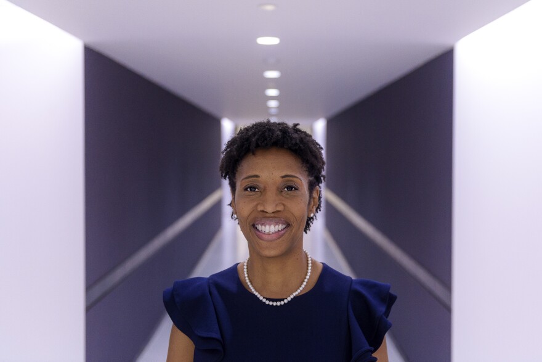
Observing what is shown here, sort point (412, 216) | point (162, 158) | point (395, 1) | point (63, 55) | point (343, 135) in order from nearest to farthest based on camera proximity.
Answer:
point (395, 1)
point (63, 55)
point (412, 216)
point (162, 158)
point (343, 135)

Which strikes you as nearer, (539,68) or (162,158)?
(539,68)

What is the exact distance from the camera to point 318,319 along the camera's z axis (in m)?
1.51

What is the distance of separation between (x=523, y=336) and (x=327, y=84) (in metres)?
3.93

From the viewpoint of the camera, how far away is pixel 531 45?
3066mm

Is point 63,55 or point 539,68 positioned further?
point 63,55

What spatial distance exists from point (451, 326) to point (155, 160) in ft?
11.9

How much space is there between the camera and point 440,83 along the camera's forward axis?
4.42 meters

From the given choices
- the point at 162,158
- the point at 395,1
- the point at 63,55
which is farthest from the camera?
the point at 162,158

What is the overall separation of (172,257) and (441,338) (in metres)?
3.90

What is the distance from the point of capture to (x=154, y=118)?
6129 millimetres

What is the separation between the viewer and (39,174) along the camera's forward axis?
12.0ft

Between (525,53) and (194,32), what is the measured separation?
6.80ft

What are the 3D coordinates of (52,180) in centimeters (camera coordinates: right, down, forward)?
(-149, 0, 374)

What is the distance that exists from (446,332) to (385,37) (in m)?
2.25

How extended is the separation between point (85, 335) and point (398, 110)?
3.78 metres

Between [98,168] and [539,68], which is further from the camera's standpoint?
[98,168]

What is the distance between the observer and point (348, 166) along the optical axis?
31.6 ft

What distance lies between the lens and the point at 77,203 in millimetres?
3898

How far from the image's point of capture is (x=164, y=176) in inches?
262

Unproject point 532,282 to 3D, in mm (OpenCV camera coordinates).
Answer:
(1478, 575, 3107)

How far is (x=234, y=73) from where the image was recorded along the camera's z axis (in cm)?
556

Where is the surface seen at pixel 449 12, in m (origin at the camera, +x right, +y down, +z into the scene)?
(1.03, -0.97, 3.16)
